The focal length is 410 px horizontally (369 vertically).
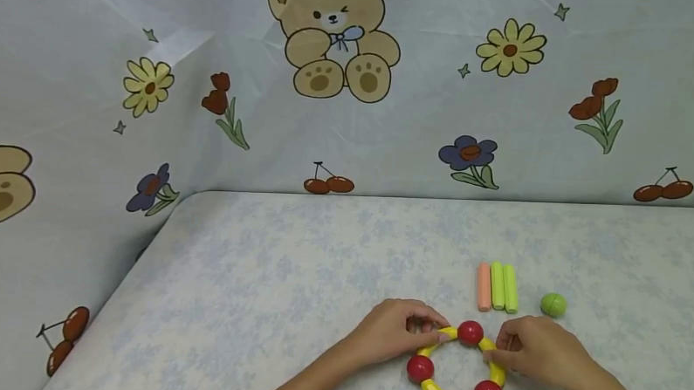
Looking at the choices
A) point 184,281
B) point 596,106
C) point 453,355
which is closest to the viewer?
point 453,355

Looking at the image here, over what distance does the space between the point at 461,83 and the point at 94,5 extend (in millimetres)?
442

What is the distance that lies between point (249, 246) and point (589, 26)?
0.630 meters

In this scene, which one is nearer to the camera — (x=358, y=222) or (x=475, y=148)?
(x=475, y=148)

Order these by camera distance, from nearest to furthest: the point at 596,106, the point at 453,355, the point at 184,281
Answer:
the point at 453,355 < the point at 596,106 < the point at 184,281

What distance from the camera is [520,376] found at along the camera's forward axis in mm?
493

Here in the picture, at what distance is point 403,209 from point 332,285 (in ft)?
0.691

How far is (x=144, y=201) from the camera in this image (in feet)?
2.346

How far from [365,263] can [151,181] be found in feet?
1.211

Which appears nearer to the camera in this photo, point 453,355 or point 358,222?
point 453,355

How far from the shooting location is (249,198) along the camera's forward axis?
836mm

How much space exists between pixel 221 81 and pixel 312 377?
52.3 centimetres

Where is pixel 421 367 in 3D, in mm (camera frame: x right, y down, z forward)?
(92, 235, 493)

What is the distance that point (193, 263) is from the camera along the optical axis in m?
0.720

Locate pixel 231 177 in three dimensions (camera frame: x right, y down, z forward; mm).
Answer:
(-216, -38, 825)

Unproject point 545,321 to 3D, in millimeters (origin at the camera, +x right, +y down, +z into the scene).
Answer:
(235, 167, 457)

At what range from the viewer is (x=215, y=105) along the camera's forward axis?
0.735 m

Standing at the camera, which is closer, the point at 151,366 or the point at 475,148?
the point at 151,366

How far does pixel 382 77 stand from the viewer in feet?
2.034

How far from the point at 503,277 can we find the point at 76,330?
616mm

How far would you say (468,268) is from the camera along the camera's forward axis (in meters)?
0.631

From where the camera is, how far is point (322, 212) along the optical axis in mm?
779

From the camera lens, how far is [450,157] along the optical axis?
0.696 metres
